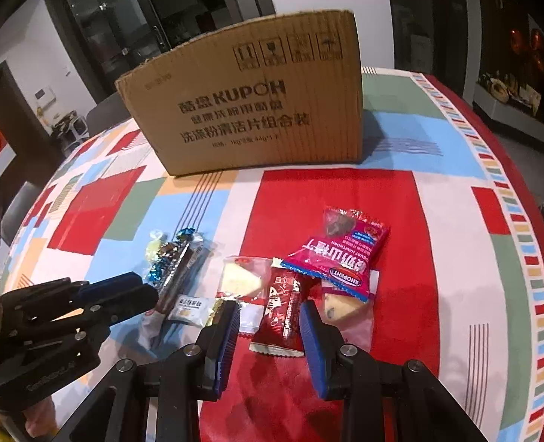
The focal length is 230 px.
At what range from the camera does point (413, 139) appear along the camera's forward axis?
0.234 meters

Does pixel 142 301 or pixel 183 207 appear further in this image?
pixel 183 207

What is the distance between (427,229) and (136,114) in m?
0.302

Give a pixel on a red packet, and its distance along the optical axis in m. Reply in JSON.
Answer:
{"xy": [285, 310], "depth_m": 0.133}

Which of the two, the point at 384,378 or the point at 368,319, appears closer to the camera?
the point at 384,378

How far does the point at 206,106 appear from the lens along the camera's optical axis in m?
0.191

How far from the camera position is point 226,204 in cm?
22.8

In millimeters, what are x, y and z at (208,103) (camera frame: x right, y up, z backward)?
(-58, 110, -188)

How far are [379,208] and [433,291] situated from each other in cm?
8.4

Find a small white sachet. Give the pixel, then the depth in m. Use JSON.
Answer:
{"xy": [190, 308], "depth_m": 0.152}

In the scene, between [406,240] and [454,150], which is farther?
[454,150]

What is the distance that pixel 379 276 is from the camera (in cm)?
14.9

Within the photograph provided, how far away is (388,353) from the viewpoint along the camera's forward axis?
0.115 m

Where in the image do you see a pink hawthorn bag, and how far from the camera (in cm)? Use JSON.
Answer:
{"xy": [341, 256], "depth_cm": 13.7}

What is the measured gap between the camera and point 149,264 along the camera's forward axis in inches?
7.93

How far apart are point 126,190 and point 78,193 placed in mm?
230

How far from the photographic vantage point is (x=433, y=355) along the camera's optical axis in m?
0.104

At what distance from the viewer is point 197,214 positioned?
230 mm

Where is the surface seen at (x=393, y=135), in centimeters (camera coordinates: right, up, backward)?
(14.9, 10.9, -24.4)

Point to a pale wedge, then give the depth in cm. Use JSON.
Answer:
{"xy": [242, 280], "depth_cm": 16.1}

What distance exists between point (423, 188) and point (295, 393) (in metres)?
0.205
